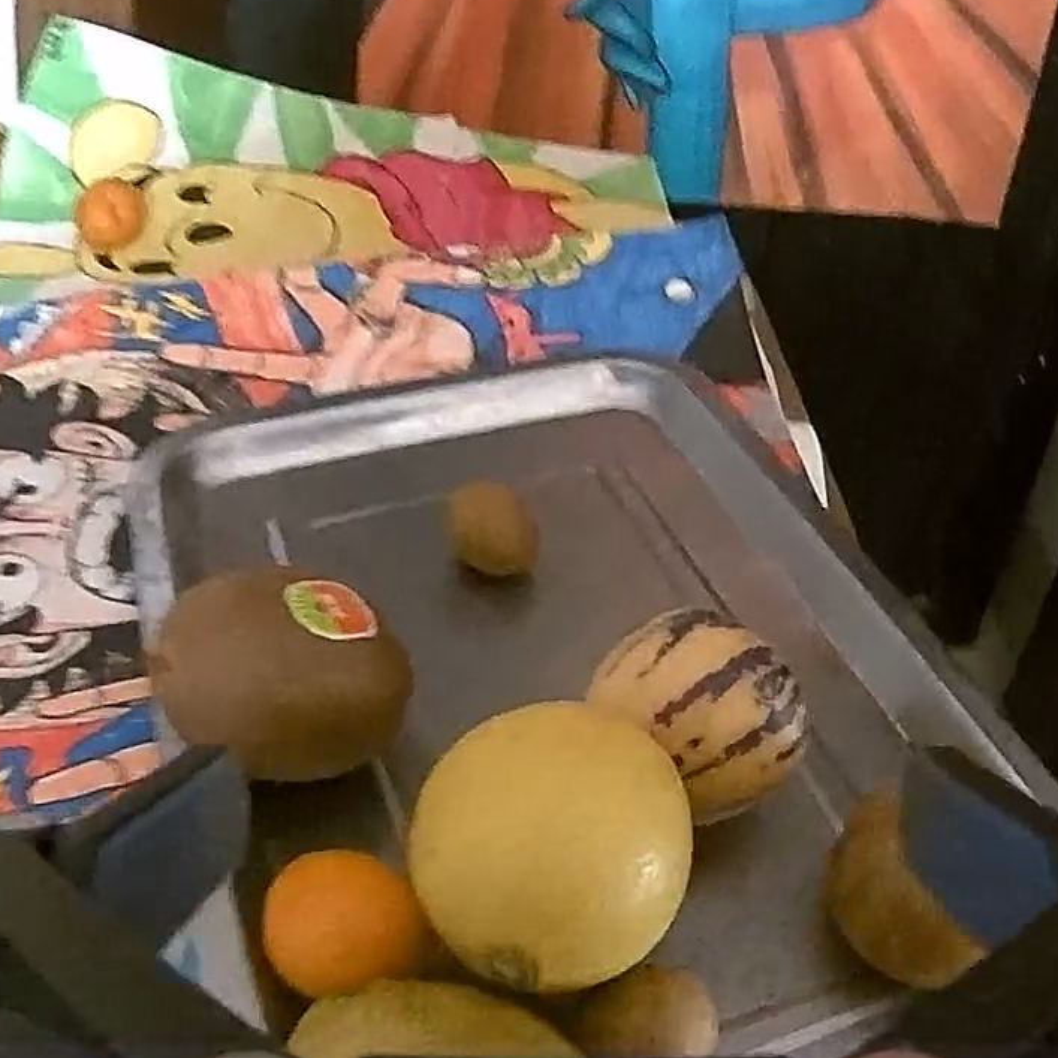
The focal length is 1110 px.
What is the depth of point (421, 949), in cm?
20.7
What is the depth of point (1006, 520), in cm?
121.2
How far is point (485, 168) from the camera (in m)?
0.631
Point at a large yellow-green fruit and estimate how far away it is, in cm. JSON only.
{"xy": [549, 846], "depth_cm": 19.8}
